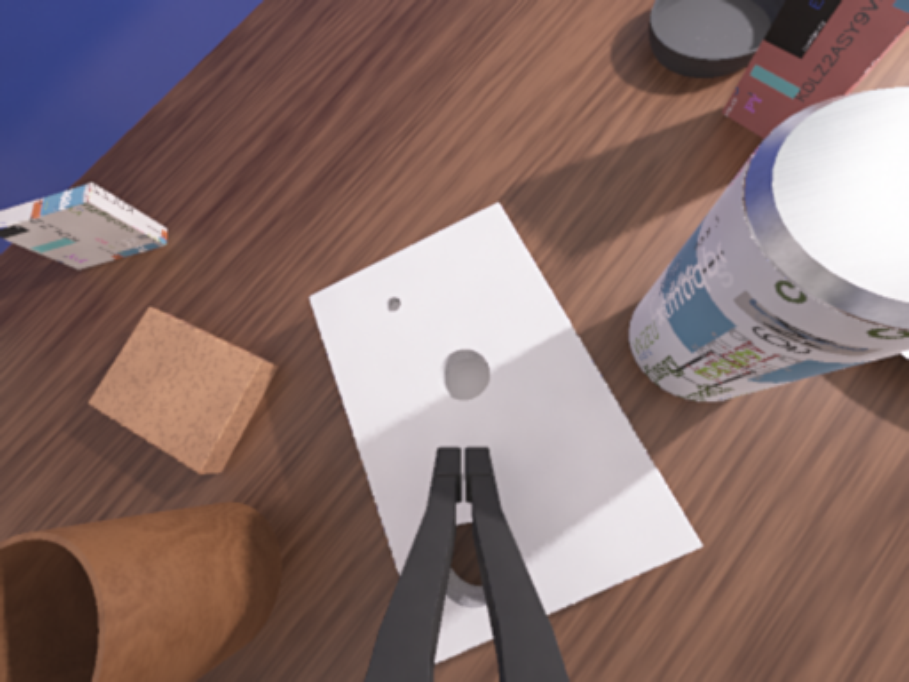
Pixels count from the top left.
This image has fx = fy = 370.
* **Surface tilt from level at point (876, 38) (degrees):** 89
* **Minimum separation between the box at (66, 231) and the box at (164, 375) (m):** 0.06
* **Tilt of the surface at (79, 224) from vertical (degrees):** 0
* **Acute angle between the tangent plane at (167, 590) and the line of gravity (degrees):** 0
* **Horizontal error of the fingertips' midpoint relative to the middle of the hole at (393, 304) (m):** 0.09
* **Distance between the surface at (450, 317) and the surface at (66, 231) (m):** 0.28
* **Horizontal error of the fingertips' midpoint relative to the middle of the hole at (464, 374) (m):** 0.04
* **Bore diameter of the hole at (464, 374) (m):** 0.03
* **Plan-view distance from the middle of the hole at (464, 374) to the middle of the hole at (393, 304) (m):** 0.06
